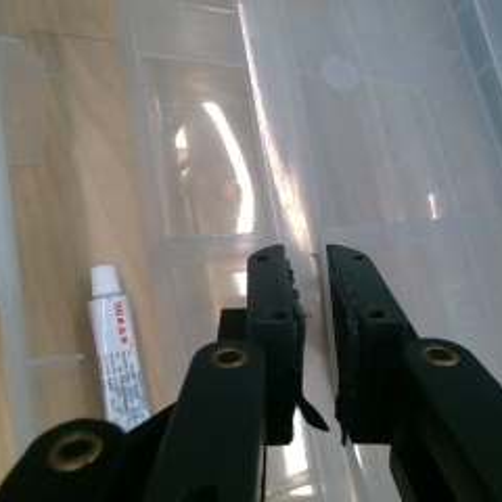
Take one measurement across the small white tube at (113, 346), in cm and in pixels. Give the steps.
True span: about 2.0 cm
Opposite edges: (96, 349), (137, 343)
Span in the image = sqrt((137 - 96)^2 + (349 - 343)^2) = 41 px
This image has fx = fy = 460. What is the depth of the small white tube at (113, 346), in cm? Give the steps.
Distance = focal length * true span / span in the image = 460 * 2.0 / 41 = 22.4 cm
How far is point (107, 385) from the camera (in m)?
0.223
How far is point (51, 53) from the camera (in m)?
0.285
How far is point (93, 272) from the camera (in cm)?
24.1
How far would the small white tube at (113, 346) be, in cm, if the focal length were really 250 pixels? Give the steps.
Distance = focal length * true span / span in the image = 250 * 2.0 / 41 = 12.2 cm
